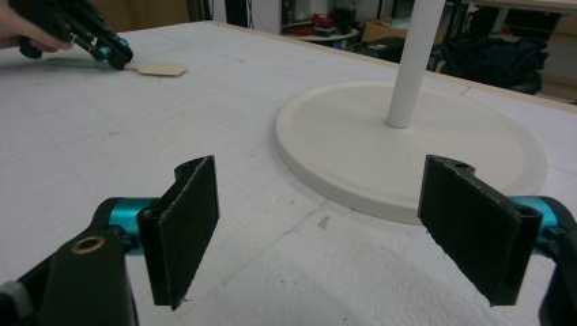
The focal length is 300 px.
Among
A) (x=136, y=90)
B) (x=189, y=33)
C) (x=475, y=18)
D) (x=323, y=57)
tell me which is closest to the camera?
(x=136, y=90)

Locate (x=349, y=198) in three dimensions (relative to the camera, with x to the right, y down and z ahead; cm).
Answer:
(3.7, 2.2, 17.7)

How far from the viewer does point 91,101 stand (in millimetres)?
309

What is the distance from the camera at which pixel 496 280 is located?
0.228ft

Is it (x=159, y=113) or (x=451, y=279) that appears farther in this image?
(x=159, y=113)

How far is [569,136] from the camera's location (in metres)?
0.256

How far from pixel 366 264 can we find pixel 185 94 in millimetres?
267

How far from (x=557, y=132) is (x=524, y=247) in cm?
27.5

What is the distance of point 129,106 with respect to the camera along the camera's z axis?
29.9 cm

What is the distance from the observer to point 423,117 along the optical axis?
257 mm

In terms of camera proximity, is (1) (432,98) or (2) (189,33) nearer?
(1) (432,98)

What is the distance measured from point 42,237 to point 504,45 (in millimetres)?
1225

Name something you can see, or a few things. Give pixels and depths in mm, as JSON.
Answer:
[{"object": "white hook stand", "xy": [407, 136], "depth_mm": 228}]

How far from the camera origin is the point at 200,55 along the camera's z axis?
458 millimetres

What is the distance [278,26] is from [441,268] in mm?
2851

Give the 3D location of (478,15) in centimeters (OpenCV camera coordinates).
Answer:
(154.2, -119.4, 237.8)

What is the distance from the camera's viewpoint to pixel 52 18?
13.43 inches

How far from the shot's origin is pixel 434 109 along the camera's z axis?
10.65 inches
